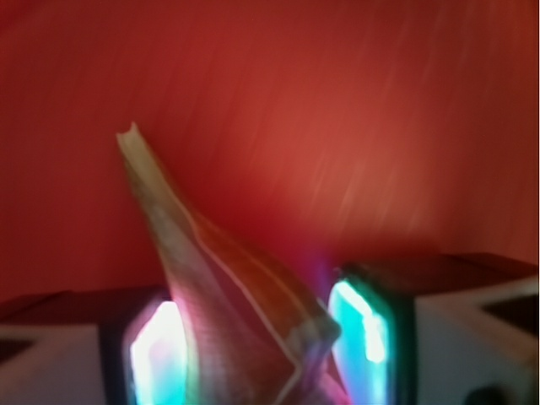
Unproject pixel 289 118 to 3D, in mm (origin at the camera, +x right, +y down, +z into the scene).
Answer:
(9, -24, 75)

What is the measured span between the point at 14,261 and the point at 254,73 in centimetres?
9.0

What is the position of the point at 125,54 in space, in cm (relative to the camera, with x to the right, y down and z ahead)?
(-3.7, -4.3, 7.6)

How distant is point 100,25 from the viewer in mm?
76

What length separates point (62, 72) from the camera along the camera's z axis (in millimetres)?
77

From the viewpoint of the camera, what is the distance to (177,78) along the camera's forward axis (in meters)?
0.076

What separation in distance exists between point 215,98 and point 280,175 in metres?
0.028

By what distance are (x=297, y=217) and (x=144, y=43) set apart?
6.5cm

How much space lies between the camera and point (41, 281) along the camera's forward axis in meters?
0.078

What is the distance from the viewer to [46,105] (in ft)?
0.252

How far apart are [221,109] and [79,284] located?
6.4 cm

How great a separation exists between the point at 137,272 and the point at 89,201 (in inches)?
0.97

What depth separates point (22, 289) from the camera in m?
0.078

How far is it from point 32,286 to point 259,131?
0.081 metres

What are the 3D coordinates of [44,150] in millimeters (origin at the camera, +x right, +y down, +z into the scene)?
(-62, -16, 77)

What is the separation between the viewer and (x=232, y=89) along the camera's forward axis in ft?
0.247

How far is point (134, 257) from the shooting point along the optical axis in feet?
0.248

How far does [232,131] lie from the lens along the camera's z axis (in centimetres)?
7.6
